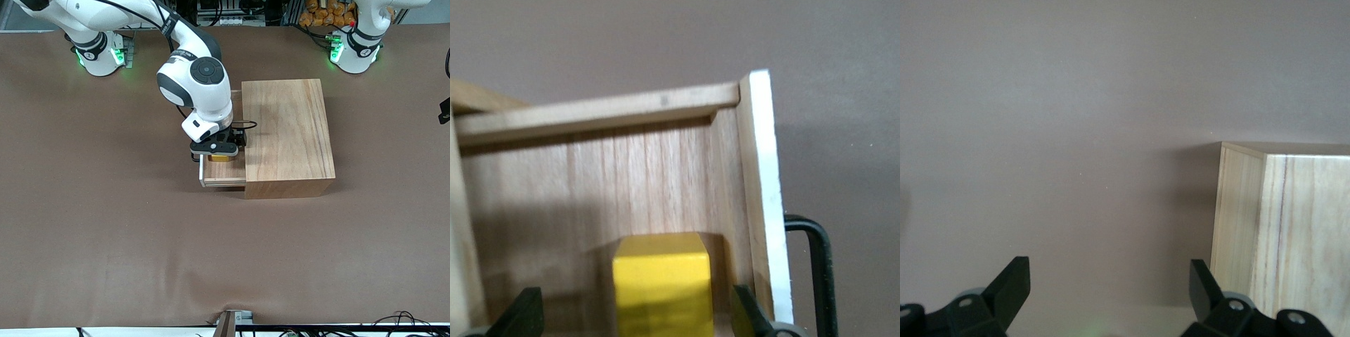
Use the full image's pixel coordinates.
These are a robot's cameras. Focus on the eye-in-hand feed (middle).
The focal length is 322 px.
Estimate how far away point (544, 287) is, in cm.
21.2
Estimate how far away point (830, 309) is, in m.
0.179
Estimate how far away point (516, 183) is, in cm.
21.2
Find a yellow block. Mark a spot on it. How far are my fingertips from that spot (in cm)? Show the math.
Where the fingertips would meet: pixel (637, 291), depth ≈ 16.4 cm
Yellow block: pixel (663, 300), depth ≈ 15.3 cm
Ahead = object depth - fingertip depth = 15.3 - 16.4 = -1.1 cm
Right of the fingertips ≈ 1.3 cm
Down from the fingertips ≈ 0.1 cm
Total distance = √(ahead² + right² + down²) = √((-1.1)² + 1.3² + 0.1²) = 1.7 cm
